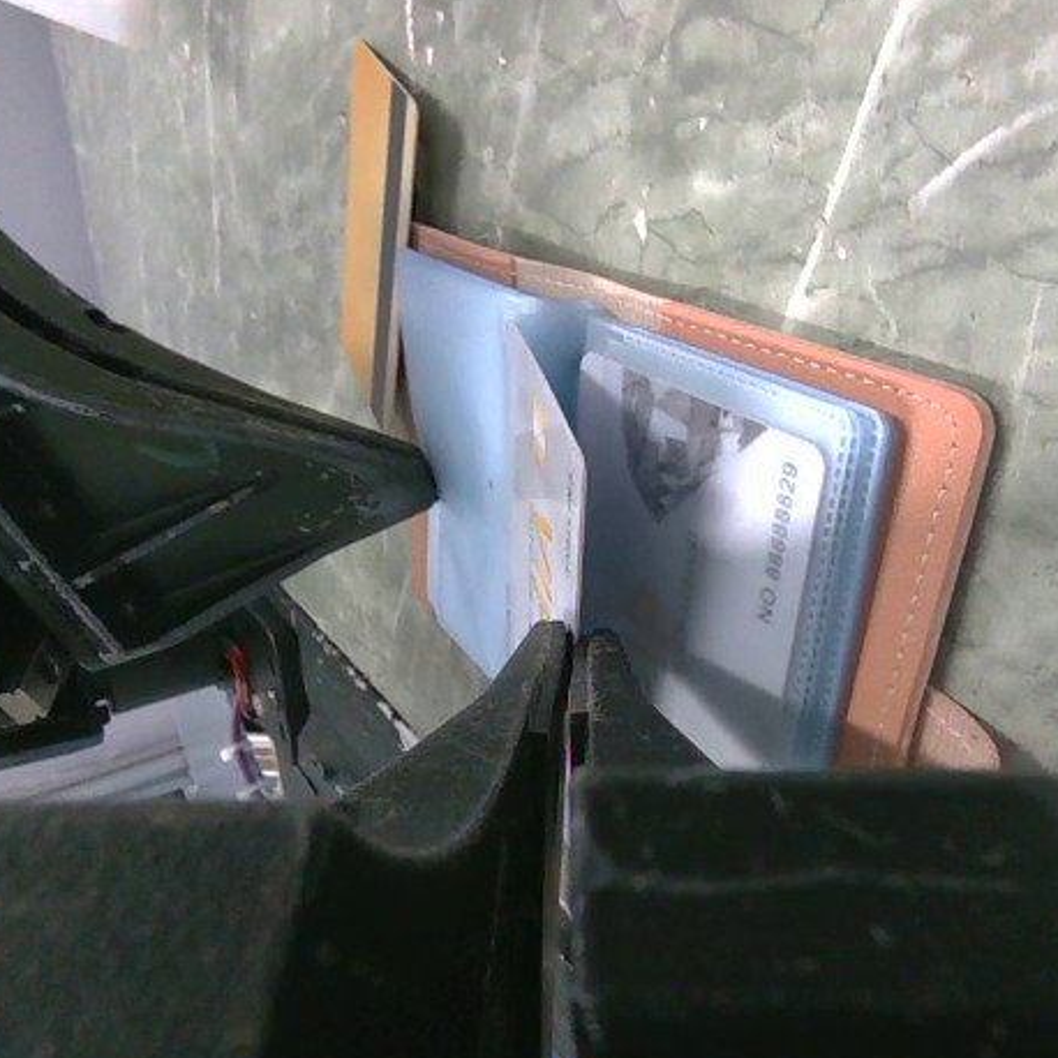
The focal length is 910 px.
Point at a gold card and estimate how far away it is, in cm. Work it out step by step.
Pixel: (382, 215)
Opposite edges: (373, 414), (386, 63)
Apparent size = √((386 - 373)² + (414 - 63)²) = 351 px
Actual size ≈ 9.0 cm
Depth = focal length · actual size / apparent size = 910 · 9.0 / 351 = 23.3 cm
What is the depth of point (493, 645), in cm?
20.9
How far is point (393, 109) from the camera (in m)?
0.204
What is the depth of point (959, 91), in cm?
10.3
